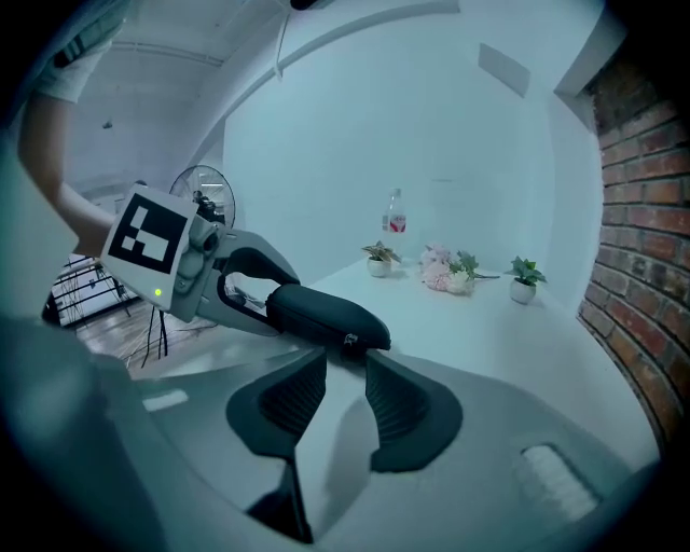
Q1. Relative to the camera, is the spot at [367, 137] farther off than the case? Write 1 for yes and 0 for no. If something is missing from the image, reply "unknown".
A1. 1

Q2. For this image, determine the depth of the spot at [397, 165]. Tell me briefly.
A2. It's 0.566 meters away.

Q3. is the camera less than 0.2 meters away from the spot at [485, 191]
Write 1 for yes and 0 for no.
A3. 0

